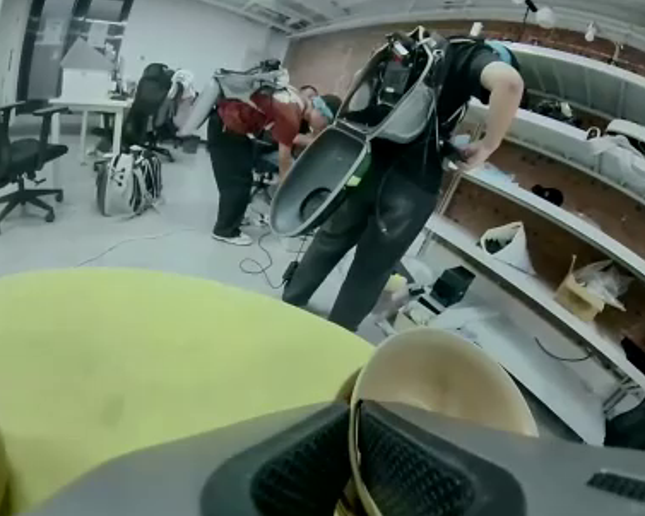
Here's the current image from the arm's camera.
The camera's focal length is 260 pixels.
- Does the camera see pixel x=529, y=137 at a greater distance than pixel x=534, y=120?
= Yes.
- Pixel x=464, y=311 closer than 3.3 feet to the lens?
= No.
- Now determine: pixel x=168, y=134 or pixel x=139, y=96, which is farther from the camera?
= pixel x=168, y=134
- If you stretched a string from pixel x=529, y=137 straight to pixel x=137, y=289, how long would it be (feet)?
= 7.4
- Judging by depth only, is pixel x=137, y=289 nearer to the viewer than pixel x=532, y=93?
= Yes.
